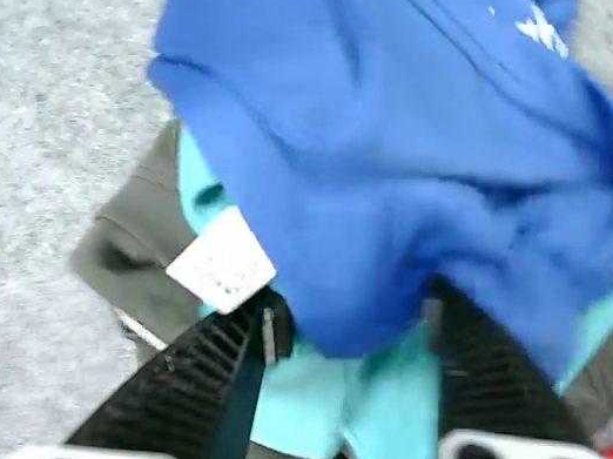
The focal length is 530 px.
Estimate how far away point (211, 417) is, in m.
0.09
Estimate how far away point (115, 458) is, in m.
0.07
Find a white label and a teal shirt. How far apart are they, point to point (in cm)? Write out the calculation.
White label: at (221, 262), depth ≈ 12.0 cm
Teal shirt: at (327, 399), depth ≈ 15.1 cm
Offset across the image ≈ 4.9 cm
Depth offset = 15.1 − 12.0 = 3.1 cm
Total distance = √(offset across the image² + depth offset²) = √(4.9² + 3.1²) = 5.8 cm
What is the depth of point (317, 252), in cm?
12.4
